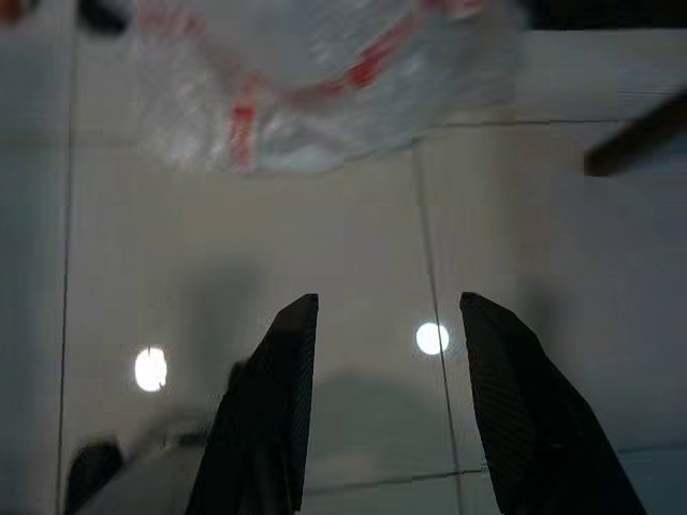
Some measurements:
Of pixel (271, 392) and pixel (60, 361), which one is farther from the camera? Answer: Pixel (60, 361).
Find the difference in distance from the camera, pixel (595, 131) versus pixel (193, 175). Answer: 5.9 inches.
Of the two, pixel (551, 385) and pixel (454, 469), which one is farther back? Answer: Pixel (454, 469).
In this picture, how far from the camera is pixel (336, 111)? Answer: 26.7 inches.
